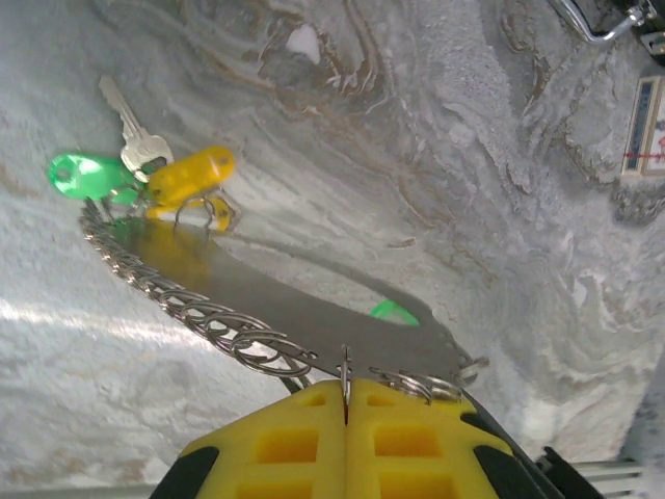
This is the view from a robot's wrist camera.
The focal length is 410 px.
what move, relative to the hand itself, reaches the green tag seen at <83, 175>
Answer: Left by 0.130 m; up by 0.018 m; forward by 0.129 m
what move, relative to the hand itself, reaches the silver key seen at <130, 125>
Answer: Left by 0.109 m; up by 0.040 m; forward by 0.144 m
what move, relative to the hand itself, reaches the yellow tag seen at <192, 175>
Answer: Left by 0.080 m; up by 0.014 m; forward by 0.144 m
